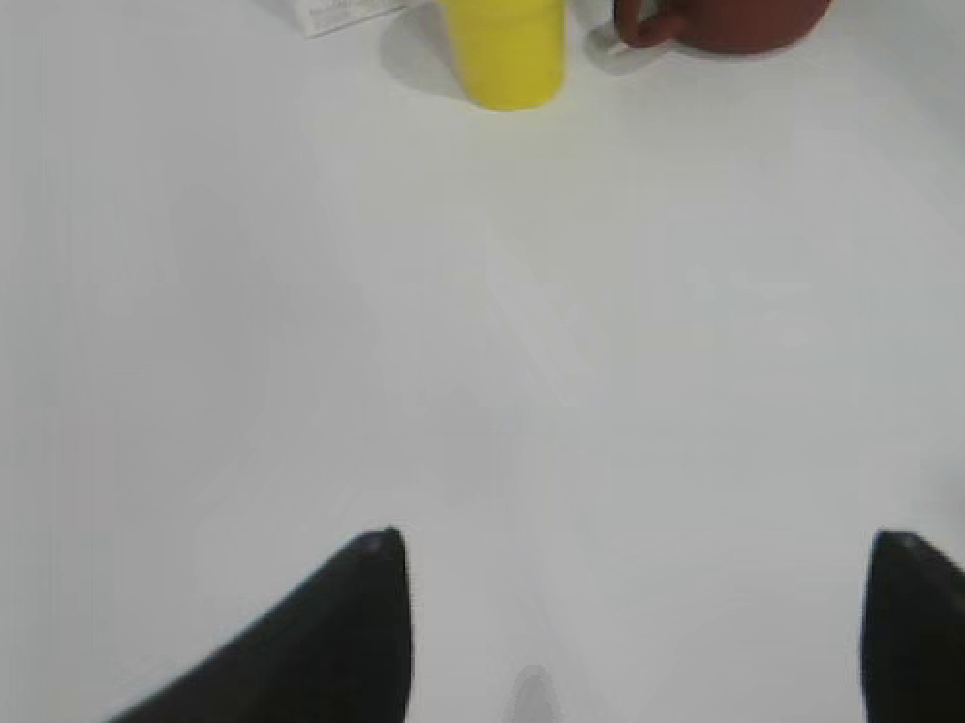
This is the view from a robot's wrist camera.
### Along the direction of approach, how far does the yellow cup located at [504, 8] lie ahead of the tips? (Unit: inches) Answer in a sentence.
For the fingertips to be even with the yellow cup located at [504, 8], the arm must advance 11.9 inches.

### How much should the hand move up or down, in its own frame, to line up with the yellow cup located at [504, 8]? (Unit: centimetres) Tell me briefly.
Move 6.0 centimetres up.

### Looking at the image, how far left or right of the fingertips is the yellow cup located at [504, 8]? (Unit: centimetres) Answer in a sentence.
The left/right displacement of the yellow cup located at [504, 8] relative to the tool tip is 4.6 centimetres to the left.

